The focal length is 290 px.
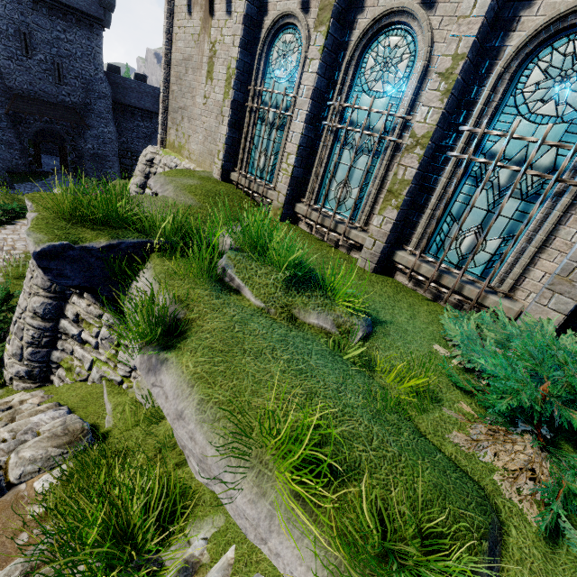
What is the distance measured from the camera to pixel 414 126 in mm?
5180

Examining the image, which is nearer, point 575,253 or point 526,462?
point 526,462

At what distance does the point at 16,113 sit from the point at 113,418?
118 feet

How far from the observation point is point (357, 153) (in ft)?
21.4

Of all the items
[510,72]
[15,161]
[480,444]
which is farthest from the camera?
[15,161]

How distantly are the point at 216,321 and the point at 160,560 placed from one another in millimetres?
2319

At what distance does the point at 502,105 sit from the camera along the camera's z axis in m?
4.70

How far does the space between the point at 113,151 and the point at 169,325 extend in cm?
3720

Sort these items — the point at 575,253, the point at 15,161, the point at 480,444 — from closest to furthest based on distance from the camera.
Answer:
the point at 480,444 → the point at 575,253 → the point at 15,161

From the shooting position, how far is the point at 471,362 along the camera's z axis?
374 centimetres

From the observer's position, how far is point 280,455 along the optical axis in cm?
225

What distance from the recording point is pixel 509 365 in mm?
2898

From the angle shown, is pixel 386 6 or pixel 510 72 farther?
pixel 386 6

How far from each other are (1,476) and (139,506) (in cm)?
212

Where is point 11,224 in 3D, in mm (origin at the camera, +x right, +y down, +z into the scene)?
(-12605, -2890, 13117)

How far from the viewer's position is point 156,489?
282cm

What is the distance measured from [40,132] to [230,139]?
3234cm

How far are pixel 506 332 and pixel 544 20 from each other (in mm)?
4461

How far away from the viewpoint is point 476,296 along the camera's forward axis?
202 inches

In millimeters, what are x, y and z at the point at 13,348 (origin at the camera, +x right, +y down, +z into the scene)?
(-5616, 1223, 5883)

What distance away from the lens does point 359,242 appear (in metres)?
6.61

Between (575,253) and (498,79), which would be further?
(498,79)

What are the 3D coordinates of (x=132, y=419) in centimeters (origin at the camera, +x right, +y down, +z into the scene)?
(-250, 209, 461)
